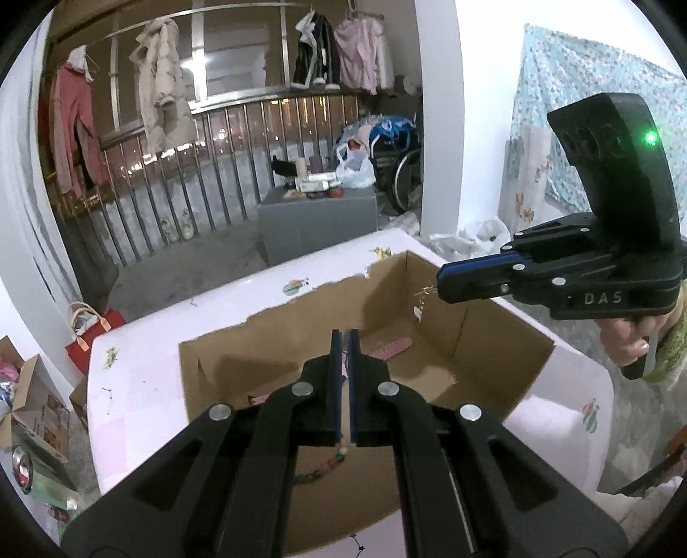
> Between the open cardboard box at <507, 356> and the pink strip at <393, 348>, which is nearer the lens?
open cardboard box
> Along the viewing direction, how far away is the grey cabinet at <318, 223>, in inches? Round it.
46
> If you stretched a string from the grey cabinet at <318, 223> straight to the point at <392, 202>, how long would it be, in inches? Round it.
30
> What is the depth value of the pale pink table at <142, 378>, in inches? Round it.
12
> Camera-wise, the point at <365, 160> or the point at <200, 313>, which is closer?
point at <200, 313>
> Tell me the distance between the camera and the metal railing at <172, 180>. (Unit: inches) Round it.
64
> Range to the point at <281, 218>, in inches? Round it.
46
